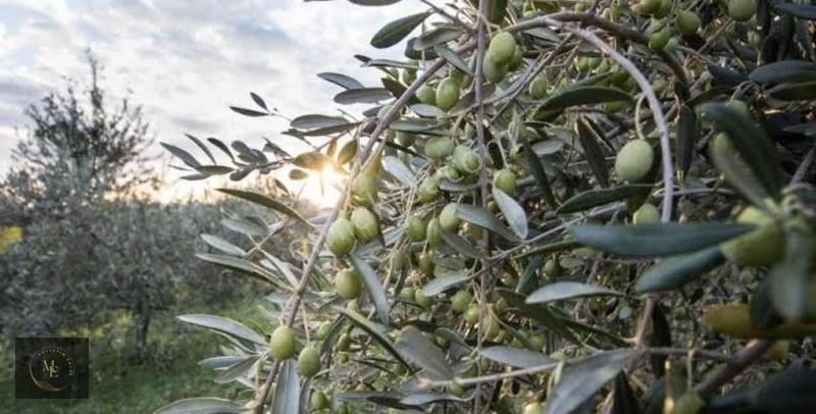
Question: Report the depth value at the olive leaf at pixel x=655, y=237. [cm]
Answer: The camera sees the olive leaf at pixel x=655, y=237 at a depth of 35.6cm.

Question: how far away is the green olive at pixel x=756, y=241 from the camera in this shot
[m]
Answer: The distance from the camera to the green olive at pixel x=756, y=241 is 0.321m.

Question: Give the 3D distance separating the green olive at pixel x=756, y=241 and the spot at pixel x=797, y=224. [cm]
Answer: Between the green olive at pixel x=756, y=241 and the spot at pixel x=797, y=224, the distance is 1.5cm.

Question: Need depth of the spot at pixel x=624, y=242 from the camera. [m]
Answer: The spot at pixel x=624, y=242 is at a depth of 0.359m.

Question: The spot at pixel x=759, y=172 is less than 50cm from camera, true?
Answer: Yes.

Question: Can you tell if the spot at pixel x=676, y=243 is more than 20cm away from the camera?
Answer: Yes.

